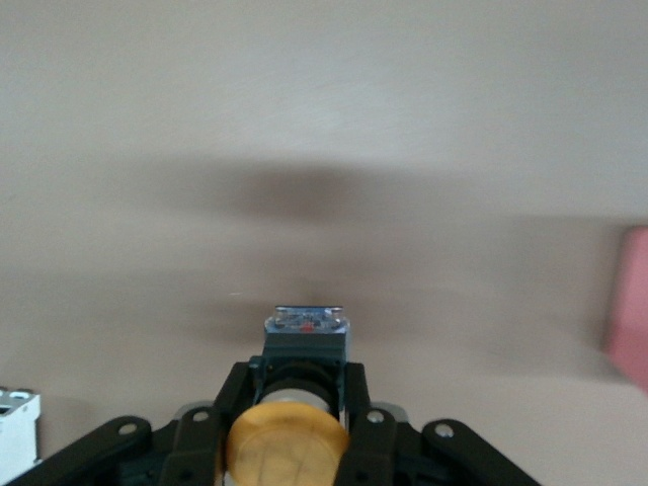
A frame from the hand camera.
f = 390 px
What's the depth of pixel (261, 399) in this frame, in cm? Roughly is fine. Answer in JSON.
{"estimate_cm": 13}
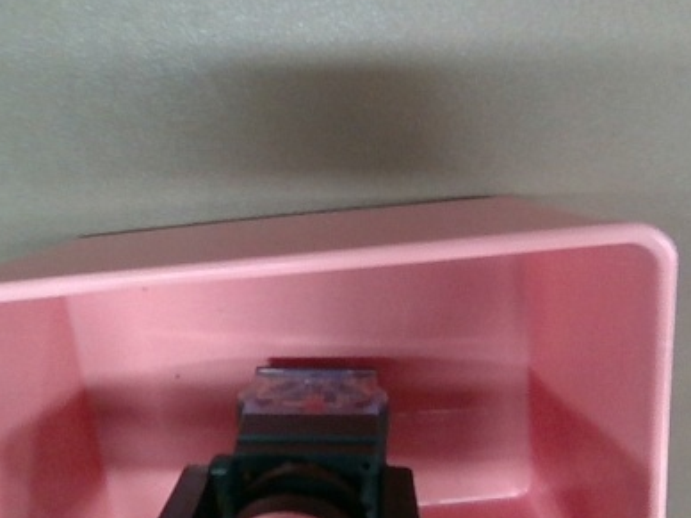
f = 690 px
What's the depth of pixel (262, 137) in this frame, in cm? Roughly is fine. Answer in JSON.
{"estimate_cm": 18}
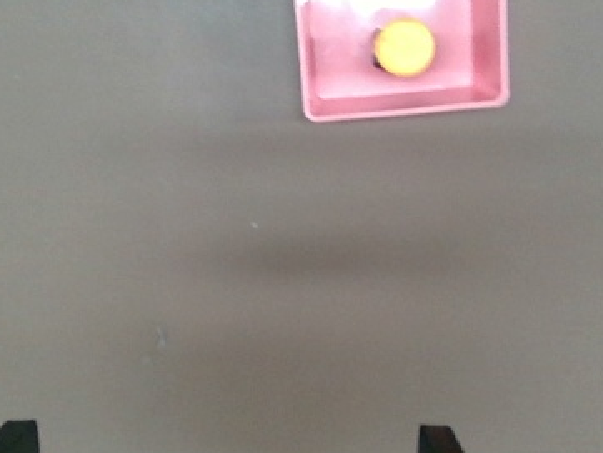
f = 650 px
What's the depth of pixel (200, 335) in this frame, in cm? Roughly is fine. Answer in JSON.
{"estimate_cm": 59}
